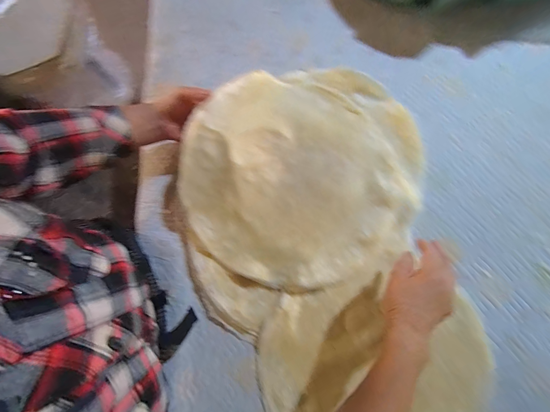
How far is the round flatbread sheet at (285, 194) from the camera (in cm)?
42.1
